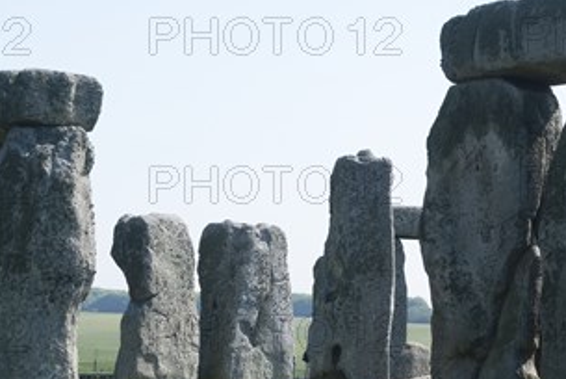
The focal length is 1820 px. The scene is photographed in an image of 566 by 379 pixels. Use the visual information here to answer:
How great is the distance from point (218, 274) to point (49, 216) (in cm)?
1602

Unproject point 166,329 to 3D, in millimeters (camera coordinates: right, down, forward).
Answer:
(-2013, 2412, 31261)

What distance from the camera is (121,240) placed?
106ft

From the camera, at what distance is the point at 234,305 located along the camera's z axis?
33240 mm

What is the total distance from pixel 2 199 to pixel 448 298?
564 centimetres

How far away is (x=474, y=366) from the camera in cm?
2056

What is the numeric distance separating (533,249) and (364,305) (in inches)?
316

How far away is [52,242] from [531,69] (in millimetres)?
5790

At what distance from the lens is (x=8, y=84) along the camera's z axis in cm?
1811

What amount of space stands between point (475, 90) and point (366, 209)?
25.4 feet

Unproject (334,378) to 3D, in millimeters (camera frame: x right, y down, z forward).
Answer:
(794, 2882, 27704)

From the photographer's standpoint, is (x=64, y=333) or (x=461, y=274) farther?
(x=461, y=274)

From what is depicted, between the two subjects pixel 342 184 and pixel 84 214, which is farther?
pixel 342 184

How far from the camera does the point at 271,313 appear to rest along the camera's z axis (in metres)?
34.1

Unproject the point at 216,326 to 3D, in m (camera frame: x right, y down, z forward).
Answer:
(-1.23, 2.50, 33.27)

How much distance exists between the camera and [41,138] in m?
17.8

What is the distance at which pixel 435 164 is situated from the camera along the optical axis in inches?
832

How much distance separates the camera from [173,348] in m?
31.3

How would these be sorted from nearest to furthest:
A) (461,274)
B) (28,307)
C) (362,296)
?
(28,307) → (461,274) → (362,296)

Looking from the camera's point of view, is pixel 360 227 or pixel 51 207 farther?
pixel 360 227

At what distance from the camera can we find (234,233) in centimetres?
3368

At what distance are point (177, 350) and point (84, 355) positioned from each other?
46.1 meters

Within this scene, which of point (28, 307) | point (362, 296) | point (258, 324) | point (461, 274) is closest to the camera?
point (28, 307)
